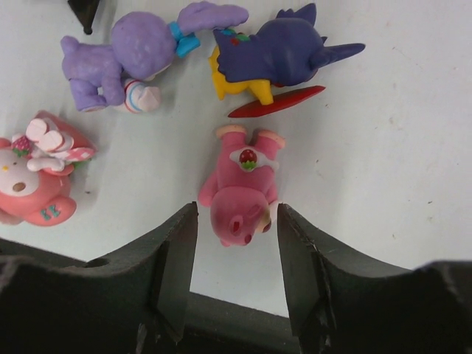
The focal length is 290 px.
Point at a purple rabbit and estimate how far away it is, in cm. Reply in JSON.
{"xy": [146, 43], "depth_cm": 13.2}
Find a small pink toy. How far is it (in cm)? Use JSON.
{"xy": [238, 193], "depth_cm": 14.7}
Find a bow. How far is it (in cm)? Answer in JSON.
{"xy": [187, 43], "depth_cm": 14.3}
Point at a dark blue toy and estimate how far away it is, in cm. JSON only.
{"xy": [284, 55], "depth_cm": 13.5}
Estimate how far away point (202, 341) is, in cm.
18.8
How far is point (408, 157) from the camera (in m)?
0.172
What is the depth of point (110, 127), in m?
0.174
